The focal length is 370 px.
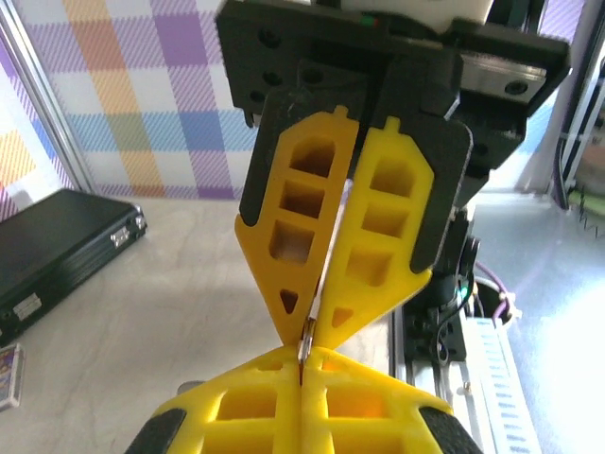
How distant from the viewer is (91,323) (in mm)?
520

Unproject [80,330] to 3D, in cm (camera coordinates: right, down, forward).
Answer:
(-30.1, 14.2, 51.2)

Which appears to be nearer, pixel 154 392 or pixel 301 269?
pixel 301 269

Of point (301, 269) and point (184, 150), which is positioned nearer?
point (301, 269)

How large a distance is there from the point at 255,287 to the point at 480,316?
314mm

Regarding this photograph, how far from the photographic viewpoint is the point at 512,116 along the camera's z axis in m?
0.121

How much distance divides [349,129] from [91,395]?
1.546 feet

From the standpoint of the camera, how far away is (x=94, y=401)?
0.422 meters

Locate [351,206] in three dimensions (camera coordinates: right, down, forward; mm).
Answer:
(14, -6, 97)

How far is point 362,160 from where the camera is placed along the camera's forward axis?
0.320 ft

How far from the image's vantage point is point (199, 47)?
0.688 metres

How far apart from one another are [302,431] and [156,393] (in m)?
0.430

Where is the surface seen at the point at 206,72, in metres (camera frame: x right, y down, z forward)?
(-0.174, -0.300, 0.712)

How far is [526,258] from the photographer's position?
55.8 centimetres

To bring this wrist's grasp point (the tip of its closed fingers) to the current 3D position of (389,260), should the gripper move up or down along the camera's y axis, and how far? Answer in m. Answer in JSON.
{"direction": "up", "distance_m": 0.027}

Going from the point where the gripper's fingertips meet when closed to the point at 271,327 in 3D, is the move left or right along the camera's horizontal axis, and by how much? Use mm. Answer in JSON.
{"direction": "left", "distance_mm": 34}

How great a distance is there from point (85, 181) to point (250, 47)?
93.7 cm

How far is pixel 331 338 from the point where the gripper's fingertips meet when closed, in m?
0.011

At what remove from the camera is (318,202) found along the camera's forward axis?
0.331ft

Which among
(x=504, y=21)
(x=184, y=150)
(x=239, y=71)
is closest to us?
(x=239, y=71)

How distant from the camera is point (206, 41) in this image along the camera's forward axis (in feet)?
2.229

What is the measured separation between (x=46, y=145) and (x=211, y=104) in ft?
1.309

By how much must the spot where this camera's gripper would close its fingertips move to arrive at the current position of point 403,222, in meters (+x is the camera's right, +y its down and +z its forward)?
(0.027, -0.037, 0.004)

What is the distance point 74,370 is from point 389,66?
0.519m

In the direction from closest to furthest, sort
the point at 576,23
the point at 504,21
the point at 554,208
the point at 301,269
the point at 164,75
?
the point at 301,269, the point at 504,21, the point at 576,23, the point at 554,208, the point at 164,75

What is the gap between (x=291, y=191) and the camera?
10.1 centimetres

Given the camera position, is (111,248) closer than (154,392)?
No
